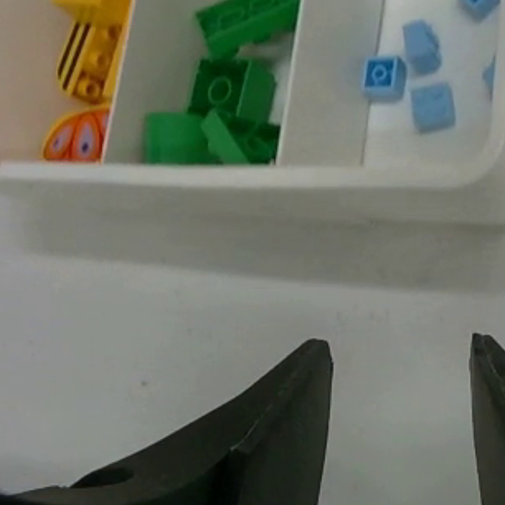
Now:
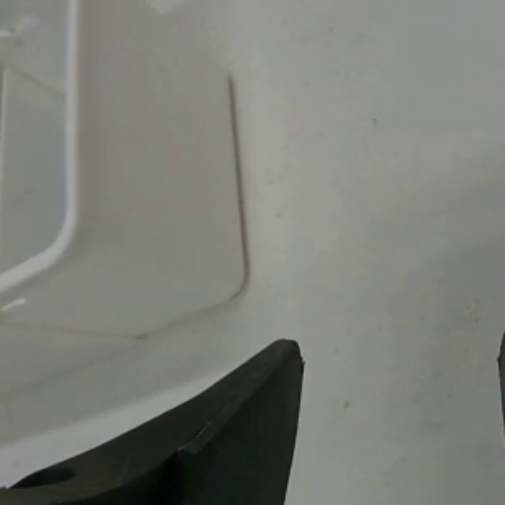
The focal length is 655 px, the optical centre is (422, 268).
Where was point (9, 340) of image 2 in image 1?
[281, 202]
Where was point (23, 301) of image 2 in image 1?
[363, 191]
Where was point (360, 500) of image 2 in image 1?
out of view
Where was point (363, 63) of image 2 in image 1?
out of view
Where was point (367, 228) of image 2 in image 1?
out of view
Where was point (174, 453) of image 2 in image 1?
on the gripper
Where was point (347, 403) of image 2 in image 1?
out of view
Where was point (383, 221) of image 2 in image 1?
out of view
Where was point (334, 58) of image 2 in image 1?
out of view
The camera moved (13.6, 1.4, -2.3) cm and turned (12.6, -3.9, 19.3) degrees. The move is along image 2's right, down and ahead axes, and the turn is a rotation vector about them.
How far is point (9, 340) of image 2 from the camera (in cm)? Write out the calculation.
In image 1: (281, 202)
Lens distortion: too large to triangulate
Depth by eye ≈ 26.2 cm
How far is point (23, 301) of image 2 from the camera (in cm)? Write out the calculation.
In image 1: (363, 191)
Lens distortion: small
Without the rotation = (363, 191) rotated by (-12.6, 3.9, -19.3) degrees = (409, 349)
Shift in x = 409 - 23 = 386 px
Pixels from centre = 409 - 422 = -13 px
Depth = (focal length · move right - pixels from centre · move ahead) / shift = (655 · 13.6 - (-13) · (-2.3)) / 386 = (8908 - 29.9) / 386 = 8878.1 / 386 = 23.0 cm
